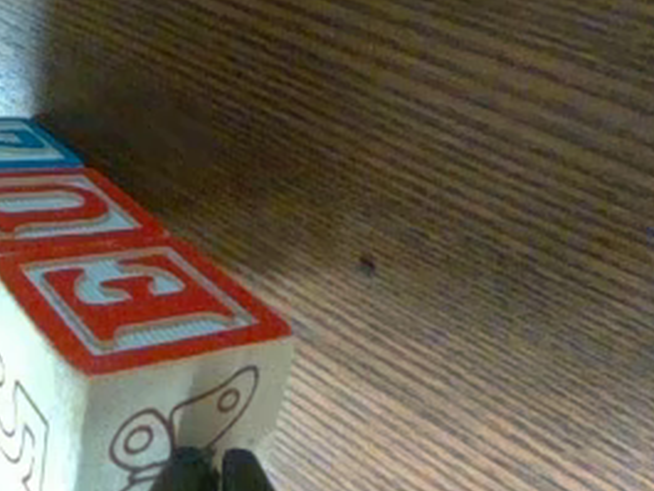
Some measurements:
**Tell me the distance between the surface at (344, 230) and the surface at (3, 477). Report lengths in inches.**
approximately 2.4 in

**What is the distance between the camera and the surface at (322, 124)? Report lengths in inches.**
approximately 5.0 in

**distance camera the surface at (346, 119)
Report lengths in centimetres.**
approximately 12.4 cm

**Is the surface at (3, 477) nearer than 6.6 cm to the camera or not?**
no

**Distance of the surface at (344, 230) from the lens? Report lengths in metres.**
approximately 0.128 m

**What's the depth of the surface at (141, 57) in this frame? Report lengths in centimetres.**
approximately 14.2 cm

